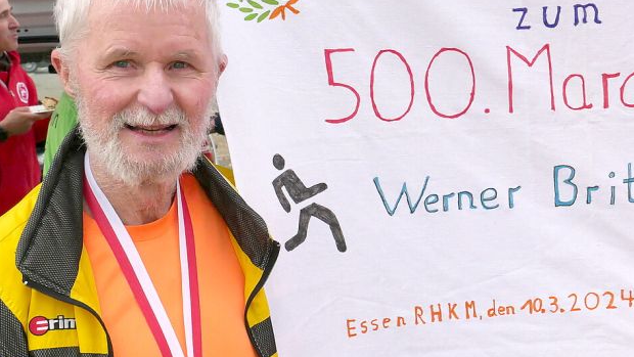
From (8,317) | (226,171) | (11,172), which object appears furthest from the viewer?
(11,172)

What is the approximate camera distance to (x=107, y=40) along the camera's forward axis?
1407mm

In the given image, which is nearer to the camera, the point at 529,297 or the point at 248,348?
the point at 248,348

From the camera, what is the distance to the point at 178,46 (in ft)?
4.69

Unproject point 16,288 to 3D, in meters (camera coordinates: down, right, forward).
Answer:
(0.17, -0.47, 1.34)

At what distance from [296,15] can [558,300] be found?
987 millimetres

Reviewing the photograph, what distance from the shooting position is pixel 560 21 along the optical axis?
2.05 metres

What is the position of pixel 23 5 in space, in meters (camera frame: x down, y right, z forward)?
(-1.64, -2.78, 8.06)

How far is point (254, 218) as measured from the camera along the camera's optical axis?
5.28ft

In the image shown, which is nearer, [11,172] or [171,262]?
[171,262]

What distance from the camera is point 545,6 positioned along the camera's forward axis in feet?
6.71

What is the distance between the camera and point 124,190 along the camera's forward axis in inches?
60.3

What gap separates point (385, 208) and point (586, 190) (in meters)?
0.53

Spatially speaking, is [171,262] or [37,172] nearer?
[171,262]

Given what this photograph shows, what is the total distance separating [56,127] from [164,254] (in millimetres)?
1347

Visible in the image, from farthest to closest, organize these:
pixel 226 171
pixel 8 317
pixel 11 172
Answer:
pixel 11 172, pixel 226 171, pixel 8 317

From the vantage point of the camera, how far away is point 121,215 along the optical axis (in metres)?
1.55

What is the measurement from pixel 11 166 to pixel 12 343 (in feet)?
9.06

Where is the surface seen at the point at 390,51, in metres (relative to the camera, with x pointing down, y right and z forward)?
(-0.32, 0.18, 2.04)

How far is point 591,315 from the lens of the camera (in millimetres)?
2111

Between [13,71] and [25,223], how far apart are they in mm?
3039

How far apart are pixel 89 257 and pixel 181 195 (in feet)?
0.76

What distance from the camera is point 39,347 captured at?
52.2 inches
